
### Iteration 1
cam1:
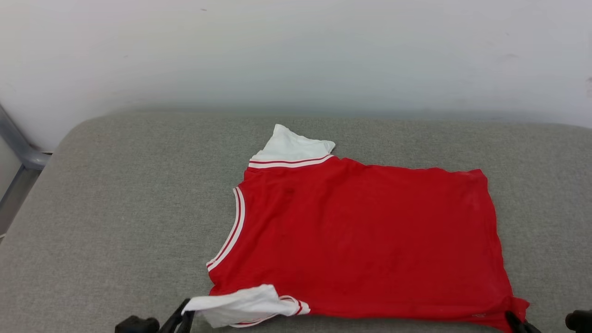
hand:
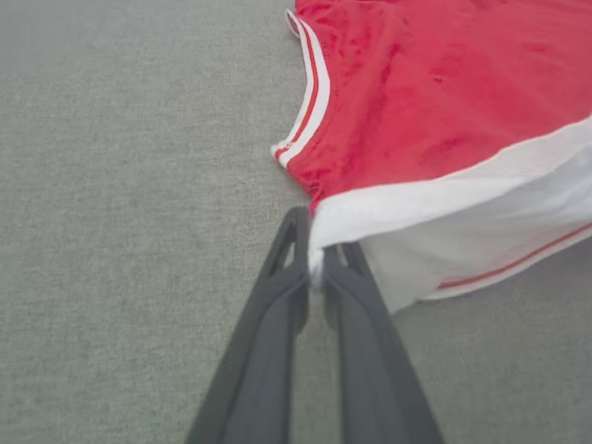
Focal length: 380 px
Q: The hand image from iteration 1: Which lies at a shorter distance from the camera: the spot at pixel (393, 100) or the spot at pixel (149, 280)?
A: spot at pixel (149, 280)

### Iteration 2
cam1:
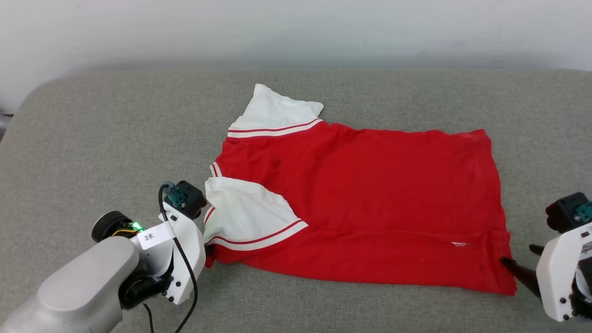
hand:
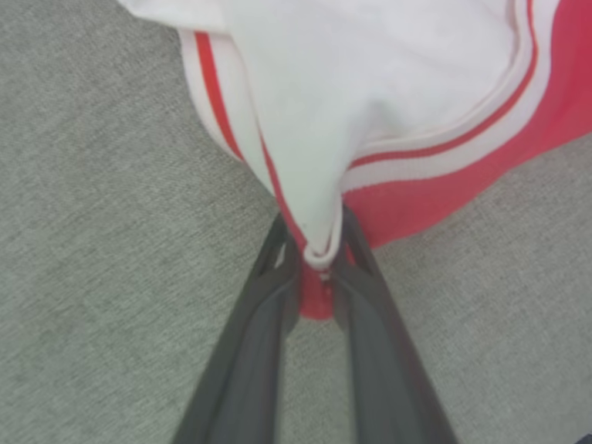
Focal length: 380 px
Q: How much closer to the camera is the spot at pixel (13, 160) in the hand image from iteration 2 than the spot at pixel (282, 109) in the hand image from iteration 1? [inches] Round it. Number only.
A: 4
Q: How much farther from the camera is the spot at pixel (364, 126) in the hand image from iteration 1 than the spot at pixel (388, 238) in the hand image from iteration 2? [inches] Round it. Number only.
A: 3
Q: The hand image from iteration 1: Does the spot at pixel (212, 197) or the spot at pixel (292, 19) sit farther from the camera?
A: spot at pixel (292, 19)
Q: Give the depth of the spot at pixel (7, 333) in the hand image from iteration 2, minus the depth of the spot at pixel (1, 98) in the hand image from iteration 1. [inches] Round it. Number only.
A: -5
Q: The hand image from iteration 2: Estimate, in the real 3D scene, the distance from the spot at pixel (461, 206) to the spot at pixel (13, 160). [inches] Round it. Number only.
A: 6
